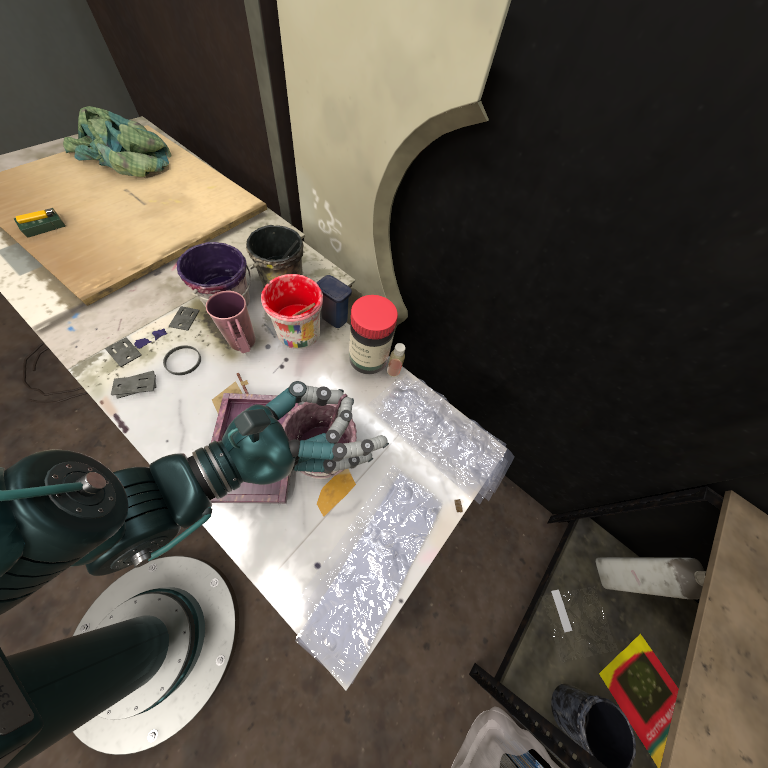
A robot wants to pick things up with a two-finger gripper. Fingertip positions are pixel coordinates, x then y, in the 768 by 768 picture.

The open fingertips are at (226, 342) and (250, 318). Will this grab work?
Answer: No

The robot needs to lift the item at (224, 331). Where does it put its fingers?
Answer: [[211, 329], [254, 319]]

